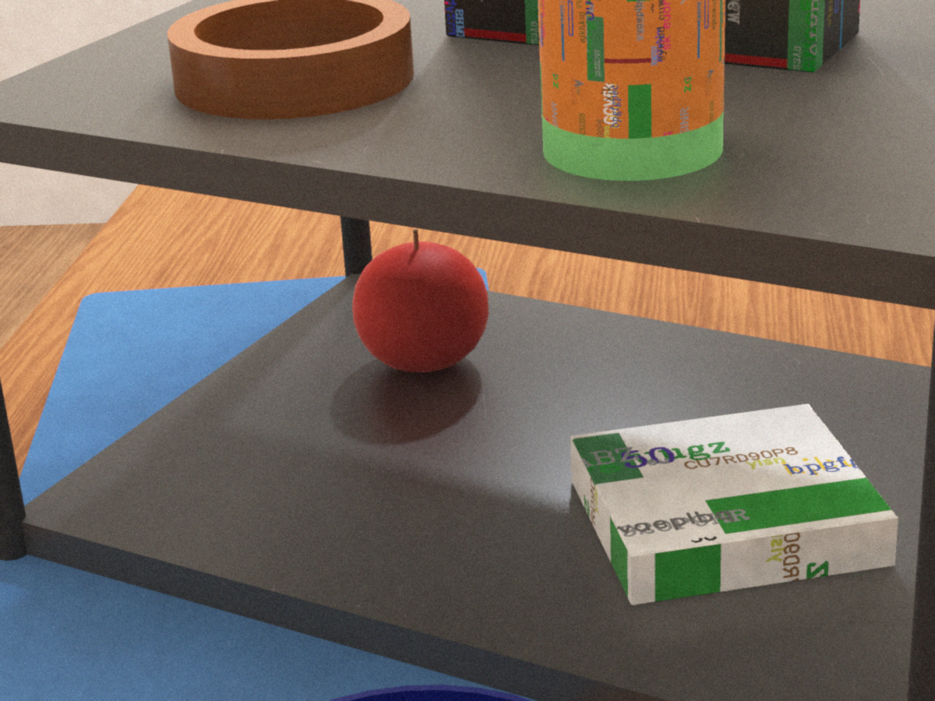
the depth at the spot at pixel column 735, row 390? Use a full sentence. In this image, the depth of the spot at pixel column 735, row 390 is roughly 860 millimeters.
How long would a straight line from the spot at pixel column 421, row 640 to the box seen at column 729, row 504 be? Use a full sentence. The distance separating the spot at pixel column 421, row 640 and the box seen at column 729, row 504 is roughly 138 millimeters.
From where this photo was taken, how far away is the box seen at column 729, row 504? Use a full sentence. The distance from the camera to the box seen at column 729, row 504 is 718 millimeters.
